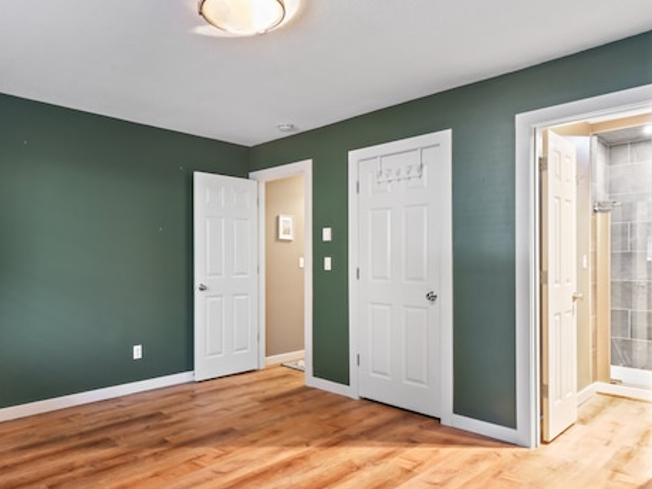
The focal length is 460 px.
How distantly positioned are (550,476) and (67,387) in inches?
138

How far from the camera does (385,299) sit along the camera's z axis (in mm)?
3841

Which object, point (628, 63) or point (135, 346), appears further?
point (135, 346)

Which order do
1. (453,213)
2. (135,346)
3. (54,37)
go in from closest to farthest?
(54,37)
(453,213)
(135,346)

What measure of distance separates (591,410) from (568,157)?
2.03 meters

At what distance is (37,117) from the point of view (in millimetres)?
3541

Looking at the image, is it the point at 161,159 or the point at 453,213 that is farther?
the point at 161,159

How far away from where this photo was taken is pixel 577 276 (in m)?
3.83

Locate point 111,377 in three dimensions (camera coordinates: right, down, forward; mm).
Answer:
(-1896, 1174, 3872)

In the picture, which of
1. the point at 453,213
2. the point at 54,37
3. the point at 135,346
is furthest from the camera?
the point at 135,346

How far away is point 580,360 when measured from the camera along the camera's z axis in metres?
4.00

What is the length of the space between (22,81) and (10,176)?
727mm

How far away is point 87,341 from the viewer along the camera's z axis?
3.73m

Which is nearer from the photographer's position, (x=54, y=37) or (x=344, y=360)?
(x=54, y=37)

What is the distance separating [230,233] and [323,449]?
2527 millimetres

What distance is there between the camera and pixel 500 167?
127 inches

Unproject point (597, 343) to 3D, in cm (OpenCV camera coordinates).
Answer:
(250, 93, 442)

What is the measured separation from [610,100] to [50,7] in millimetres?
3028

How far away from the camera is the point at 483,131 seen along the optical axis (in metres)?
3.31

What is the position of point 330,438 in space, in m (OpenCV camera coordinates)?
(0.02, 1.32, 3.06)

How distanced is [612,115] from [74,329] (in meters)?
4.10

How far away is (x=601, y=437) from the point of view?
3.20 meters

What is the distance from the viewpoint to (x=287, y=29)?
2510 mm
